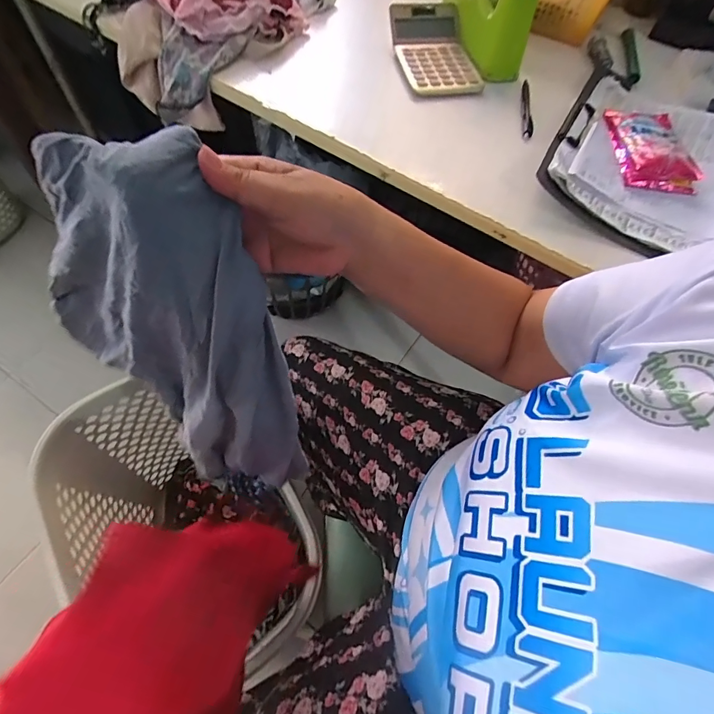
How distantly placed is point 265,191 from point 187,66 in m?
0.466

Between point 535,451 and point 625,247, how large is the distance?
1.105ft

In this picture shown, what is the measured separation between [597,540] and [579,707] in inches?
2.87

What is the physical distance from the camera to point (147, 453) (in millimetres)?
830

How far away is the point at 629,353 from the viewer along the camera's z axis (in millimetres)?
254

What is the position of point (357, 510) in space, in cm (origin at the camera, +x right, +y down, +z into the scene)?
(0.1, 18.8, 51.8)

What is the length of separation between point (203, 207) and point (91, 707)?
0.908 feet

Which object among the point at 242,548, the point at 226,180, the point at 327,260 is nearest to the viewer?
the point at 226,180

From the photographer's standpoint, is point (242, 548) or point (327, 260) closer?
point (327, 260)

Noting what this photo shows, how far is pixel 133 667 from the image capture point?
0.252 m

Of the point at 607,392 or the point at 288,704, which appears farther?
the point at 288,704

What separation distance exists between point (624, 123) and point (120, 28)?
2.421 feet

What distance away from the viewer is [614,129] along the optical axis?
0.578 metres

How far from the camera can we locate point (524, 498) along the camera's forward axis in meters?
0.257

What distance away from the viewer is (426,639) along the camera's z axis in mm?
312

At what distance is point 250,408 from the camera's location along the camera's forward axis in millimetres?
377

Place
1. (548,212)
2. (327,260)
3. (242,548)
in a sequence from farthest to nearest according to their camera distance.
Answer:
(548,212)
(242,548)
(327,260)

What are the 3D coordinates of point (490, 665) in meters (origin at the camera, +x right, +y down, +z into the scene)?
(0.072, 0.167, 0.229)

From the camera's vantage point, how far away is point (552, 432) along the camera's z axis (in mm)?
263

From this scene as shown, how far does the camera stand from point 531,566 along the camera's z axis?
0.238 meters

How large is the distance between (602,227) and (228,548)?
0.520 m

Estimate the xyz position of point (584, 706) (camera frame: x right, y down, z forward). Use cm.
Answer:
(10.1, 15.6, 18.8)
